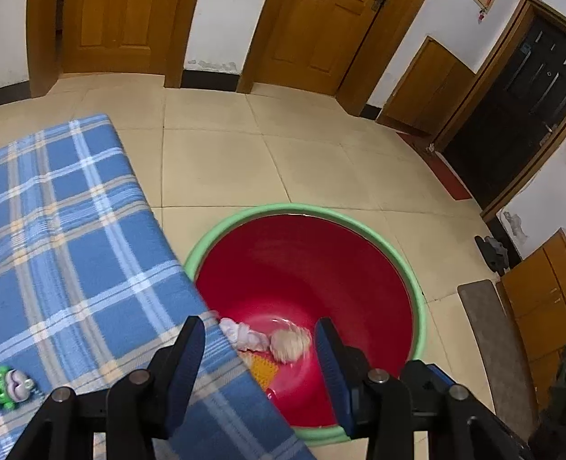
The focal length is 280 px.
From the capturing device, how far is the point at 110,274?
0.562 ft

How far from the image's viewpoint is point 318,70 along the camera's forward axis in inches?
73.39

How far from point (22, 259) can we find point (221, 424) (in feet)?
0.635

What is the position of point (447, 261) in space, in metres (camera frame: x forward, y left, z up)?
(1.295, -0.880, -0.151)

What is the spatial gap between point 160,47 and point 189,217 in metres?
1.261

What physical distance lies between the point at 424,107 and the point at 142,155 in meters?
2.206

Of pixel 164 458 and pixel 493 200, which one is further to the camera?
pixel 493 200

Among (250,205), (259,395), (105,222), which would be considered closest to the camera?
(259,395)

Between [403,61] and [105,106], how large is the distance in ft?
6.490

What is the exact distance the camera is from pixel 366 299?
34.2 cm

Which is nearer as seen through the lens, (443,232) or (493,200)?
(443,232)

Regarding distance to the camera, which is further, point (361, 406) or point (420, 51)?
point (420, 51)

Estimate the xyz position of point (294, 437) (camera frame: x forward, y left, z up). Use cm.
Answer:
(14.5, -1.0, -13.4)

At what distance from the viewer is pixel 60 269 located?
15.7 centimetres

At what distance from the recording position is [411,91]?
1878 mm

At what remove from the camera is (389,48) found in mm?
1555

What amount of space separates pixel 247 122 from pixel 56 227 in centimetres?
135.0

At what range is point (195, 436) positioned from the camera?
0.419ft

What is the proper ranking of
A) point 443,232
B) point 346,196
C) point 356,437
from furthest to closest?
point 443,232
point 346,196
point 356,437

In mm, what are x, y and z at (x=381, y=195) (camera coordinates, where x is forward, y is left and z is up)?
(1411, -524, 190)

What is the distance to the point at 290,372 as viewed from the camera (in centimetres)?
42.0

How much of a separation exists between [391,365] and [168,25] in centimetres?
185.8

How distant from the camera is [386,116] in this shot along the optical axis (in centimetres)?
207.6
